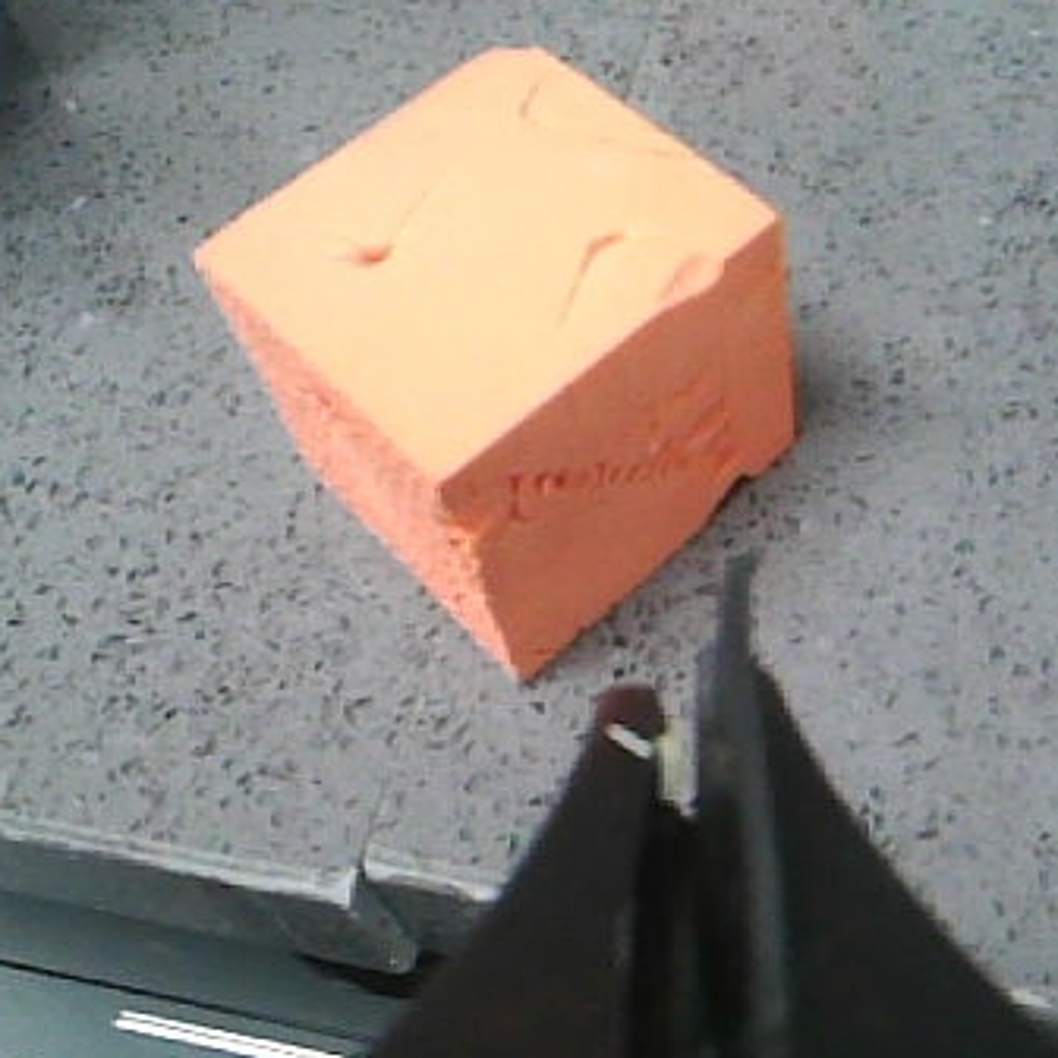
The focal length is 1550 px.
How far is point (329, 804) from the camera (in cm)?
23.5
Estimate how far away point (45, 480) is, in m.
0.278
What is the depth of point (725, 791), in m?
0.094
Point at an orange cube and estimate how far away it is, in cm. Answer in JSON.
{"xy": [508, 310], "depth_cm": 21.1}
